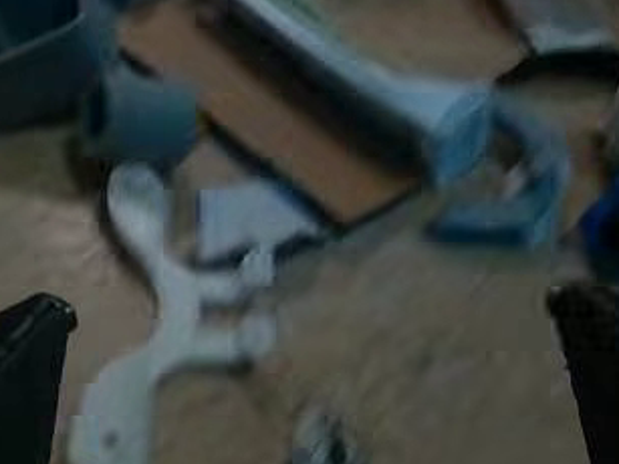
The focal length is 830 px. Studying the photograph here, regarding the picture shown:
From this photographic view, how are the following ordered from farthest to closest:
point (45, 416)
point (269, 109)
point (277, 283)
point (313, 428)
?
point (269, 109) → point (277, 283) → point (313, 428) → point (45, 416)

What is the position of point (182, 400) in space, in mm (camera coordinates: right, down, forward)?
(-34, 44, 220)

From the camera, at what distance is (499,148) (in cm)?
30.1

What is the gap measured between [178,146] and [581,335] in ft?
0.58

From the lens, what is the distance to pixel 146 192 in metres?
0.26

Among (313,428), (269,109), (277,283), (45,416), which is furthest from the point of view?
(269,109)

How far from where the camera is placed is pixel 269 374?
23.0cm

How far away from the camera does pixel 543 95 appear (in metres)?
0.34

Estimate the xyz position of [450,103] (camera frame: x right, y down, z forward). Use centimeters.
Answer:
(4.5, -4.1, 27.0)

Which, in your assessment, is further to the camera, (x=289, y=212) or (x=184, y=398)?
(x=289, y=212)

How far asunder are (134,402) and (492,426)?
9.5 centimetres

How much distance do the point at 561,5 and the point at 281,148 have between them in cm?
15.2

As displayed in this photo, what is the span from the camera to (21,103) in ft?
0.91

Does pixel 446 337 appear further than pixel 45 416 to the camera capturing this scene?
Yes

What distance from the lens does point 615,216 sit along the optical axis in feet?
0.89

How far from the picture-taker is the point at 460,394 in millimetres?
233

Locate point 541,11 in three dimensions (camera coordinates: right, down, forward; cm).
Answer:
(9.7, -9.3, 35.6)

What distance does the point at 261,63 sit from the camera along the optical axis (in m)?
0.32

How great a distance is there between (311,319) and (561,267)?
0.279 ft

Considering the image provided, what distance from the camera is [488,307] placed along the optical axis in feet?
0.84

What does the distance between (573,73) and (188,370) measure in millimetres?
215

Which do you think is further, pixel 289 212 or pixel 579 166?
pixel 579 166
